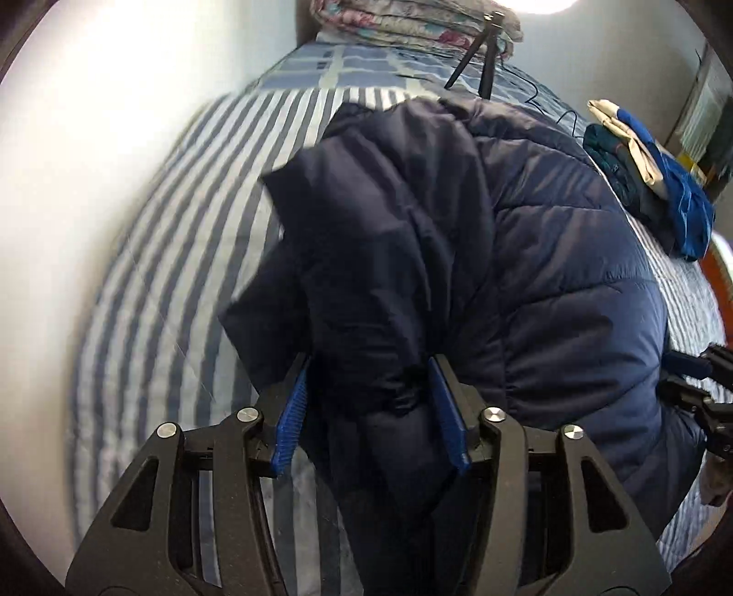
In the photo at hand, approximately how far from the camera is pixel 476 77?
558 mm

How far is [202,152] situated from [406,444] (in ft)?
1.015

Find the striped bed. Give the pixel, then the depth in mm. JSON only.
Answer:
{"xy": [151, 285], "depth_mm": 151}

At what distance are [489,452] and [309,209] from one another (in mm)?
109

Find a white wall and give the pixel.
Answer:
[91,137]

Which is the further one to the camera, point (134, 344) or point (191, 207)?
point (191, 207)

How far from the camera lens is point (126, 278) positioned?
0.150 metres

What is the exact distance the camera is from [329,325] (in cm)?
11.1

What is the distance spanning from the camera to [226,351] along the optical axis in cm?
13.8

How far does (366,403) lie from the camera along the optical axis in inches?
4.19

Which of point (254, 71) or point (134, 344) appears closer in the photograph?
point (134, 344)

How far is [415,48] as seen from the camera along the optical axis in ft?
2.213

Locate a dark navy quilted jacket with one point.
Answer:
(527, 256)

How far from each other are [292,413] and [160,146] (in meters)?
0.306

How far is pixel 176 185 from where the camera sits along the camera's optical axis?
204 millimetres

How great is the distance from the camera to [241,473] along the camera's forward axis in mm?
49

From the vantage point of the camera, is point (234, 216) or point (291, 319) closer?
point (291, 319)

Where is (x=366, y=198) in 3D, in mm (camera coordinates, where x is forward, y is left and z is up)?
(107, 0, 35)

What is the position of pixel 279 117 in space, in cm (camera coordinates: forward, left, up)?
(27.9, 10.5, 20.4)

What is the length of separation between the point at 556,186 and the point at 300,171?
0.126 m
